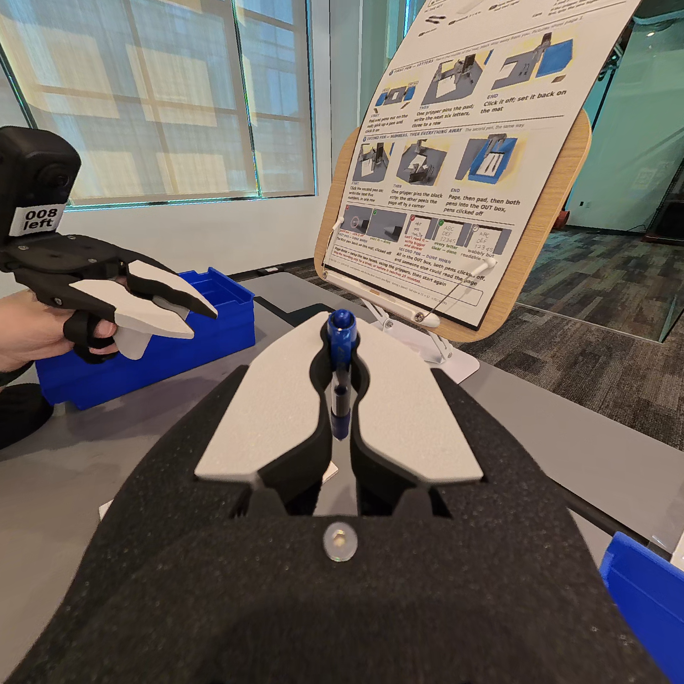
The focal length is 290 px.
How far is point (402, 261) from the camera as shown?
0.368m

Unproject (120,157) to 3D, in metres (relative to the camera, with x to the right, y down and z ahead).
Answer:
(-1.700, -1.418, 2.203)

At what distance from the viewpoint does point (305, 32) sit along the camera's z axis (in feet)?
8.919

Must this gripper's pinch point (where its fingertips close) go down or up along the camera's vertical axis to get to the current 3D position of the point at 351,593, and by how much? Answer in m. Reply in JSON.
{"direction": "down", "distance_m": 0.048}

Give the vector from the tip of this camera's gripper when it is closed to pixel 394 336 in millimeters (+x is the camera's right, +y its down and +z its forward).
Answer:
(102, 0, 411)

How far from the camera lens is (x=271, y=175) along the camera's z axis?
9.898 ft

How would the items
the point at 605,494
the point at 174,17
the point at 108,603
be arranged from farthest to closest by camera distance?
the point at 174,17 > the point at 605,494 > the point at 108,603

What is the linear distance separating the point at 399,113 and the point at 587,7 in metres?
0.190

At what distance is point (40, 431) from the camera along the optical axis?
0.365m

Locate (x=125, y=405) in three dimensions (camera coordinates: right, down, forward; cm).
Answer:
(-30.5, 9.0, 40.4)

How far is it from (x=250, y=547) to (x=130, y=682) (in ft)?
0.060

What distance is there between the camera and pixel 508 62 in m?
0.289

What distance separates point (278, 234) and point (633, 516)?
341.2cm

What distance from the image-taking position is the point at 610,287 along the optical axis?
2.879 meters

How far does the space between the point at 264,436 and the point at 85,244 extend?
0.306 meters

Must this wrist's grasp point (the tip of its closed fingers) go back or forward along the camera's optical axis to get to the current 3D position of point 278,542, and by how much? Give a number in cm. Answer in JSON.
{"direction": "back", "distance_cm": 9.4}

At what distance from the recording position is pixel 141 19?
6.615 ft

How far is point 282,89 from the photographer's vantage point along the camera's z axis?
2782 mm

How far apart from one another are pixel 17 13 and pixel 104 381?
112.10 inches

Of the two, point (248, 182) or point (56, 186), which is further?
point (248, 182)

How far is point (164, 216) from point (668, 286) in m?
4.881

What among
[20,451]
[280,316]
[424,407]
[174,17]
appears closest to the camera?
[424,407]

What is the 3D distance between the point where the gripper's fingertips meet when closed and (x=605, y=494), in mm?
355

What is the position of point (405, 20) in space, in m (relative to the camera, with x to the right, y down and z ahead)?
(0.733, -3.704, 3.306)

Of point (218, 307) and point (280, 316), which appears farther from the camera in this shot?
point (280, 316)

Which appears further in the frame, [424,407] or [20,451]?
[20,451]

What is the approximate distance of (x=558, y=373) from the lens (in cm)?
165.0
